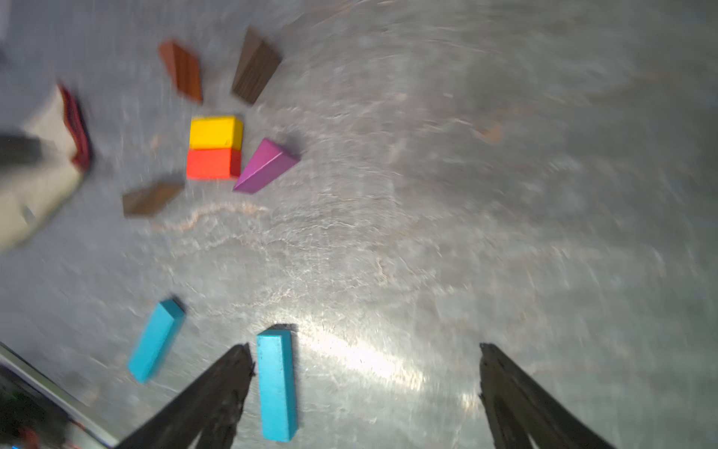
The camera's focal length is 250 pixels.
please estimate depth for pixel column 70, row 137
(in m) 0.338
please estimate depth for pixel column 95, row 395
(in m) 0.323
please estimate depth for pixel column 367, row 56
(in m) 0.237
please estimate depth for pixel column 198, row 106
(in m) 0.293
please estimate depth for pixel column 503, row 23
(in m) 0.206
